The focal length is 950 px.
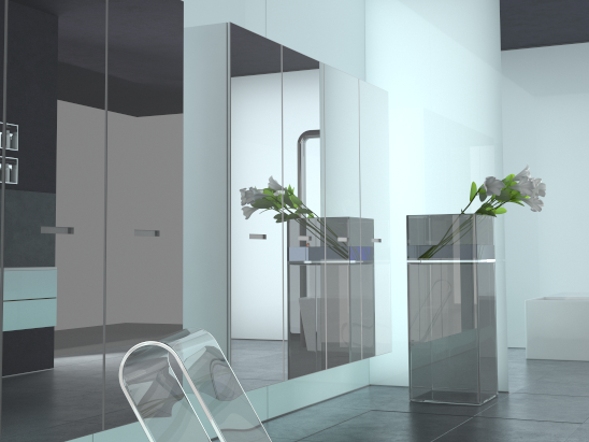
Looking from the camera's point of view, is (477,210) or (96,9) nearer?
(96,9)

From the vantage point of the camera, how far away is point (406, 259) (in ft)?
25.3

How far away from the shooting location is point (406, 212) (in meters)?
8.55

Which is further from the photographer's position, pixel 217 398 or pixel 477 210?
pixel 477 210

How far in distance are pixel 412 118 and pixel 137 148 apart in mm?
4222

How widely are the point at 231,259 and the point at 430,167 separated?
10.9ft

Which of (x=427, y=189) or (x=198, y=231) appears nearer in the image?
(x=198, y=231)

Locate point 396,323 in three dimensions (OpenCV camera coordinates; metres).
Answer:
(0.91, 0.91, 8.57)

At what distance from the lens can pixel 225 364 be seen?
393 centimetres

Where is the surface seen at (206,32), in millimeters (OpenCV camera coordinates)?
(-531, -1142, 5751)

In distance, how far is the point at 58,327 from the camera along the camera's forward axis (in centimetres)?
424

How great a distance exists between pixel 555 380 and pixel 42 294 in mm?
5992

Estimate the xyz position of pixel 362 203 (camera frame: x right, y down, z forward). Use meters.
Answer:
(0.54, -0.14, 7.55)

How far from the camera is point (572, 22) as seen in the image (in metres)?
10.7

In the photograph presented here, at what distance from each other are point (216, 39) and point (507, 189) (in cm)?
287

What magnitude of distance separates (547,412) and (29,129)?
461 centimetres

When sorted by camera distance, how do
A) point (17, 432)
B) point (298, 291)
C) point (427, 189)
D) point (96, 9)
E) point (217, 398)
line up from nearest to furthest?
point (217, 398) → point (17, 432) → point (96, 9) → point (298, 291) → point (427, 189)

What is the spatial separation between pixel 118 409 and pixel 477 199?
14.8 feet

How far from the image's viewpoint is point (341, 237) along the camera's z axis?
23.4ft

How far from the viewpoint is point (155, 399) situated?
3.63m

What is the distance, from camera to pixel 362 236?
753 cm

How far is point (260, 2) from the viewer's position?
690cm

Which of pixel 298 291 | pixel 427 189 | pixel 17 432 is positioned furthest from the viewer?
pixel 427 189
